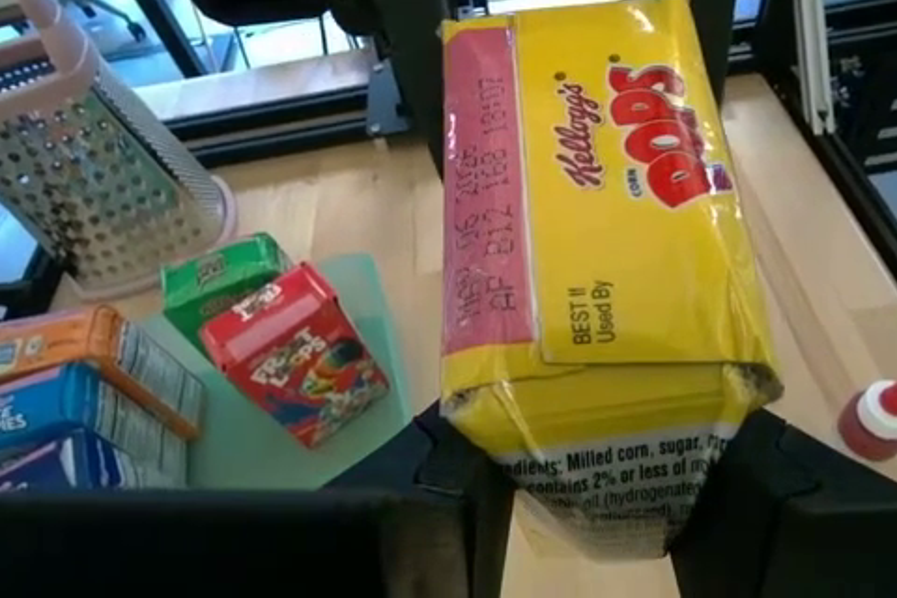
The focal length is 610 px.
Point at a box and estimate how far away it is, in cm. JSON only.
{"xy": [600, 227], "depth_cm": 7.4}
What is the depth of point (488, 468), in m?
0.067
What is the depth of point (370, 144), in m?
0.632
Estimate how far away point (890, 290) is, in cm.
46.3
